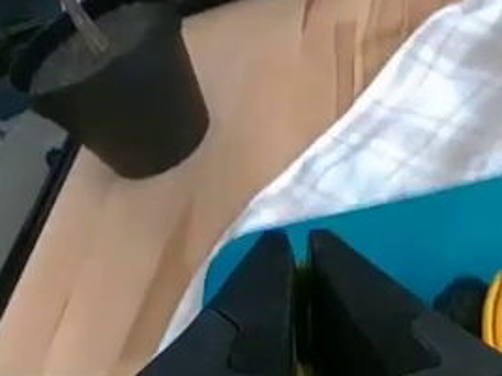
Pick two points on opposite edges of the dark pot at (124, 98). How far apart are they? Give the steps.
Actual span ≈ 9.2 cm
Edges: (63, 126), (184, 48)
Span in the image = √((184 - 63)² + (126 - 48)²) = 144 px
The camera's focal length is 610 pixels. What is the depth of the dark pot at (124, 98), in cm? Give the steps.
Distance = focal length · actual span / span in the image = 610 · 9.2 / 144 = 39.0 cm
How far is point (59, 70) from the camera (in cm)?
41.0
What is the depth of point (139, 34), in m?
0.39
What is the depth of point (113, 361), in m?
0.33
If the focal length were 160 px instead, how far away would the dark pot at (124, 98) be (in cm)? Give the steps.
Distance = focal length · actual span / span in the image = 160 · 9.2 / 144 = 10.2 cm
